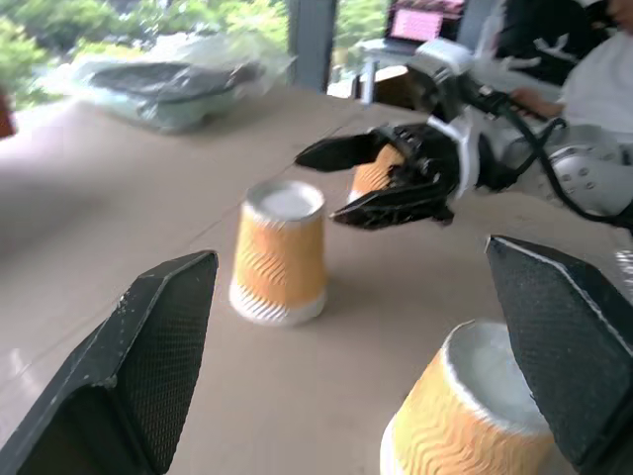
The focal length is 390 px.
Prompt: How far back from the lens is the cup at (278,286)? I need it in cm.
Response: 26.2 centimetres from the camera.

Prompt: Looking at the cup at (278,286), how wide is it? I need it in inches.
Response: I'd say 2.4 inches.

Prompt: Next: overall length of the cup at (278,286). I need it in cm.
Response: close to 9.8 centimetres

